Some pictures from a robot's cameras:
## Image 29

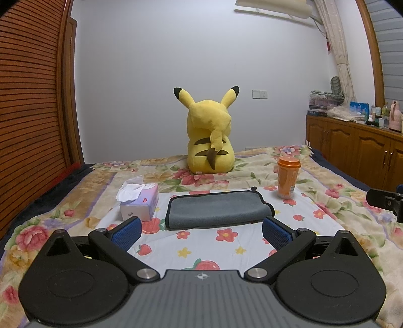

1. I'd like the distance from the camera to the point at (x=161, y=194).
0.696m
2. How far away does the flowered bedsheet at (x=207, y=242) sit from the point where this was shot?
0.432m
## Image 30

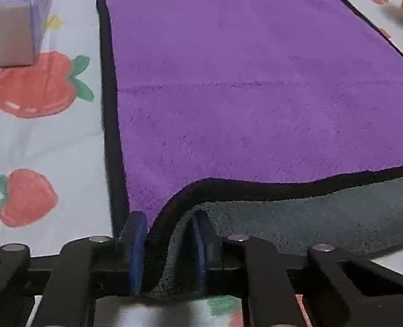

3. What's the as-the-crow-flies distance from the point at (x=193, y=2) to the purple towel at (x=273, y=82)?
0.140m
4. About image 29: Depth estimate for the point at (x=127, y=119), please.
1.780m
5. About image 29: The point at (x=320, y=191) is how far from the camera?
0.672m
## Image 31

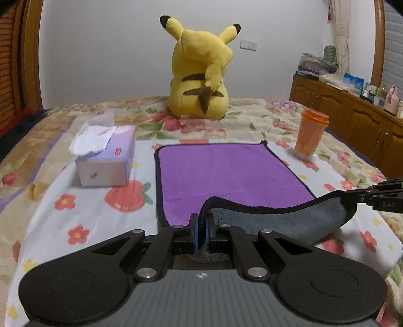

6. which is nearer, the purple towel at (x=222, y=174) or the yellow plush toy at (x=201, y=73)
The purple towel
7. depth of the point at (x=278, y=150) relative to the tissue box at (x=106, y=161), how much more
0.229m
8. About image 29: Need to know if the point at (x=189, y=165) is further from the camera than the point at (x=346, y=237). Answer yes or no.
Yes
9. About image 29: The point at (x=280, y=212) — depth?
0.537m
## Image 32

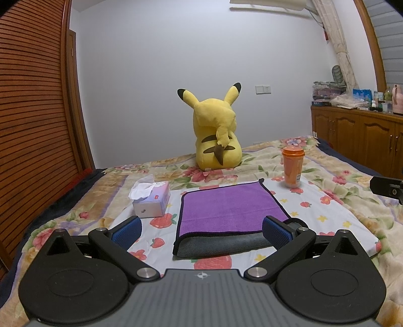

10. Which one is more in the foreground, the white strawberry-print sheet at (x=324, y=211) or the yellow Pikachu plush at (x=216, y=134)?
The white strawberry-print sheet
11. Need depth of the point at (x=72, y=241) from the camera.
0.071m
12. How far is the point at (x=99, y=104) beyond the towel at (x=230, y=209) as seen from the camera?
1.202m
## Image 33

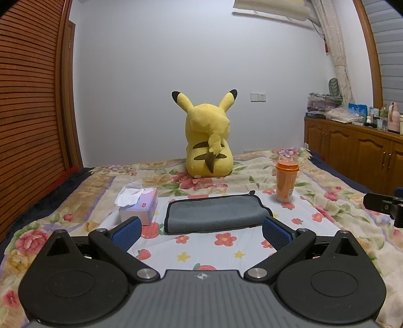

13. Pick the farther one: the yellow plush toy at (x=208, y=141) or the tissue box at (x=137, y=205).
The yellow plush toy
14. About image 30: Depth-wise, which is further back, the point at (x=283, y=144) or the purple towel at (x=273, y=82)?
The purple towel at (x=273, y=82)
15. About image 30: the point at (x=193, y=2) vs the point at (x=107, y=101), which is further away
The point at (x=193, y=2)
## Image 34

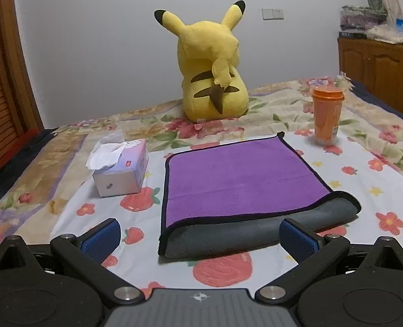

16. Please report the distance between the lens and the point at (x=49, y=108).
1.755m
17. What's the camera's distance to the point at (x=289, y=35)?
1.685m
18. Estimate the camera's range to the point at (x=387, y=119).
0.688m
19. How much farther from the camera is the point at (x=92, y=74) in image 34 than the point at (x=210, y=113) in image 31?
1.014m
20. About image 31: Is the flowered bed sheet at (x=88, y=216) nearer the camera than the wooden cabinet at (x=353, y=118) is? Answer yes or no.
Yes
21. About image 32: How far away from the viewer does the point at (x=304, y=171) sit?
0.771m
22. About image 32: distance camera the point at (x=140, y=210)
0.551m
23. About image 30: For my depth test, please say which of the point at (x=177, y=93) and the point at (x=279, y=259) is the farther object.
The point at (x=177, y=93)
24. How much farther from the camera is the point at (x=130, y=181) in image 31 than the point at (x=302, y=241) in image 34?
0.212m
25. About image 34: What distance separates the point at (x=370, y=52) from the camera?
1.346m
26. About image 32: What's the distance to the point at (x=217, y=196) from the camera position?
0.637m
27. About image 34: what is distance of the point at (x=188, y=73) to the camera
0.859m
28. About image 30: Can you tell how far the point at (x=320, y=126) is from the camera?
0.263m
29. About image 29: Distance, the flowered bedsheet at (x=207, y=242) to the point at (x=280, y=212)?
0.254m
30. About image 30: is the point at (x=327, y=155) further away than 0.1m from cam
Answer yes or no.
Yes
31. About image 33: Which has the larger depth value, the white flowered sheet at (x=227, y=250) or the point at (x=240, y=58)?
The point at (x=240, y=58)
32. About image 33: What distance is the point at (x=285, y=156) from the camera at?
1.162m
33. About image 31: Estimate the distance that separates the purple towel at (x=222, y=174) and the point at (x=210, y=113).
0.379m
